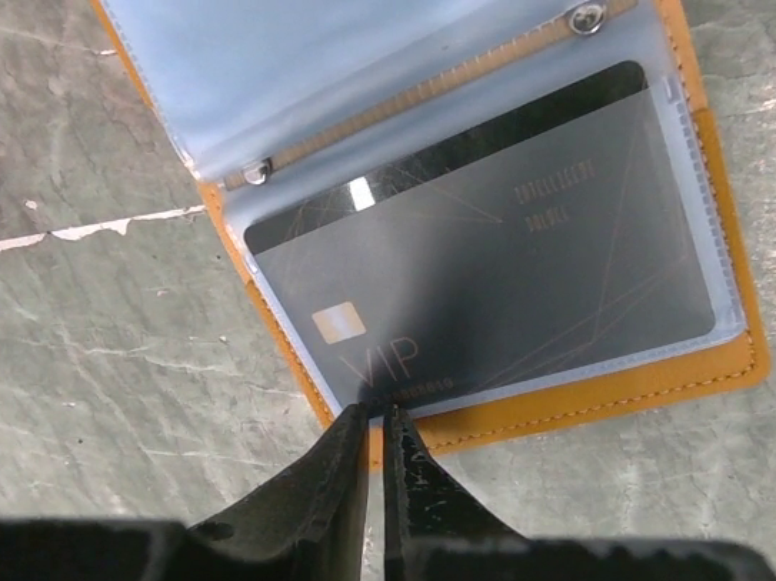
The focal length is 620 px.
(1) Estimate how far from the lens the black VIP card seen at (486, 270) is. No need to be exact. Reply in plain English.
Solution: Depth: 124 millimeters.
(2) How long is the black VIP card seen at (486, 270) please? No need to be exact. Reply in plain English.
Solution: I'd say 83 millimeters.
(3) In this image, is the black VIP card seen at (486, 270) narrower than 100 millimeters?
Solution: Yes.
